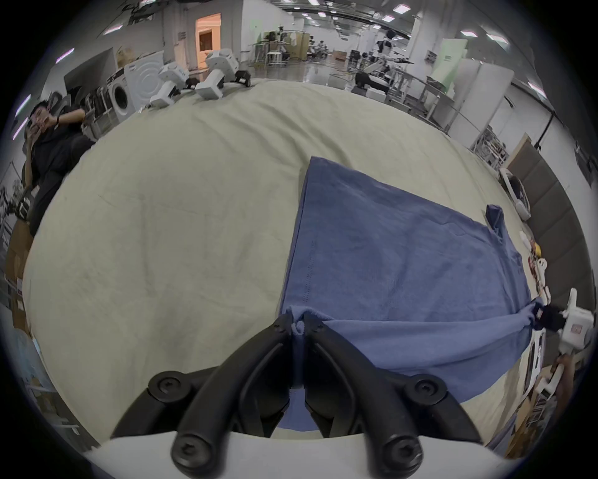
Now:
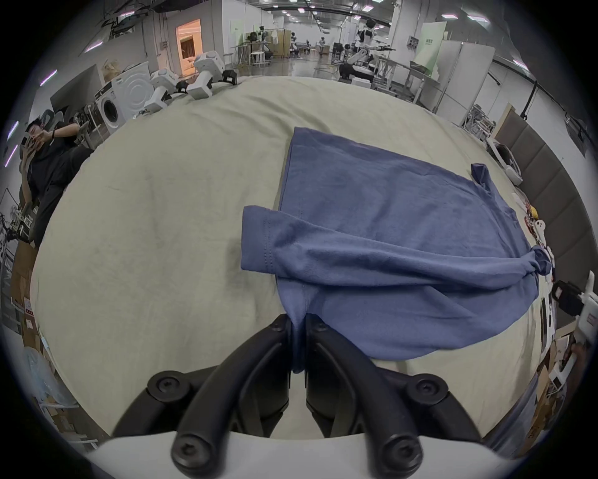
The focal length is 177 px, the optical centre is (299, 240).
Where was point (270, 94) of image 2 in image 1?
[285, 103]
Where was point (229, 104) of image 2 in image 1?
[239, 112]
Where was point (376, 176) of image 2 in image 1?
[395, 229]
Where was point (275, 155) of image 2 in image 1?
[285, 192]
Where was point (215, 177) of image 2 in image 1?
[213, 216]
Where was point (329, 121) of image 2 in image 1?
[349, 147]
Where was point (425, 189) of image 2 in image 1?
[443, 242]
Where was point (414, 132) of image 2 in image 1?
[434, 164]
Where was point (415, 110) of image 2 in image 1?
[435, 135]
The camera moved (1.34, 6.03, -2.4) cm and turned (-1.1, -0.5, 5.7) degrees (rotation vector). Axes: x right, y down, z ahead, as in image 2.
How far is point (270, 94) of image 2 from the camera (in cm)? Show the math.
Same point in image 1: (285, 103)
Lens distortion: too large to triangulate
Depth by eye ≈ 39.7 cm
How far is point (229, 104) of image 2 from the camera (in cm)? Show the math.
Same point in image 1: (239, 112)
Lens distortion: too large to triangulate
Depth by eye ≈ 34.9 cm
